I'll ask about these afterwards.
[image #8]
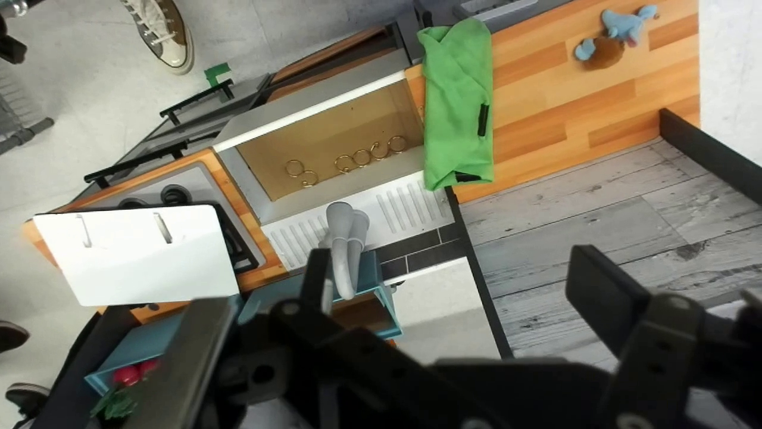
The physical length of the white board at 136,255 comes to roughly 304 millimetres.
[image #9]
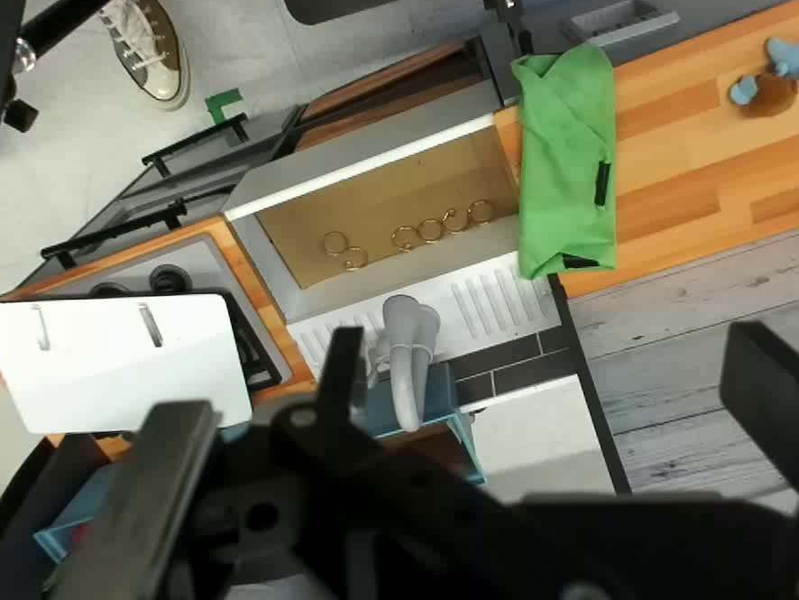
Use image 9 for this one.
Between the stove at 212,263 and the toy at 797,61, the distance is 649 millimetres.
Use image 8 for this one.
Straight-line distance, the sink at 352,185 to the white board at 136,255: 396 millimetres.
